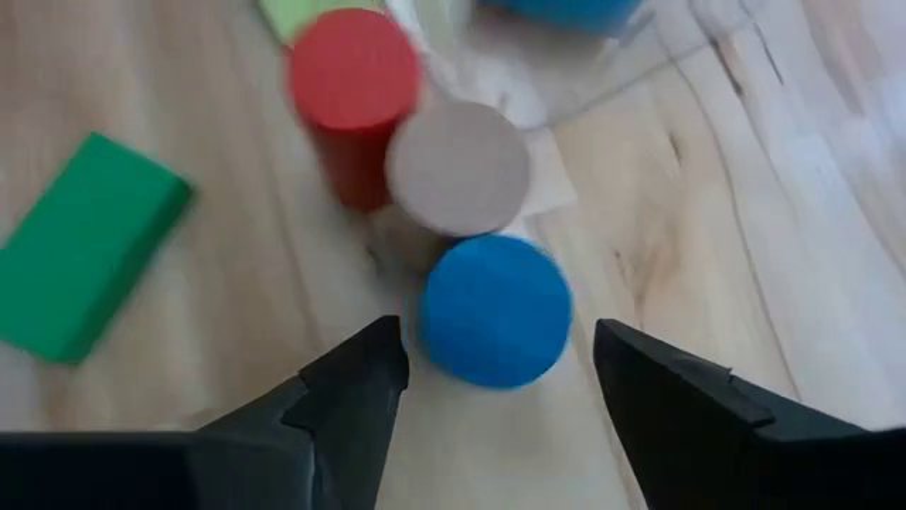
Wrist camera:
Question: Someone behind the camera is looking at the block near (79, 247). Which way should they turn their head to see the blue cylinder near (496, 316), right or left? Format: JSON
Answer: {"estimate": "right"}

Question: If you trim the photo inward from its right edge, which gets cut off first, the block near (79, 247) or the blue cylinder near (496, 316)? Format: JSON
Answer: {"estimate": "the blue cylinder"}

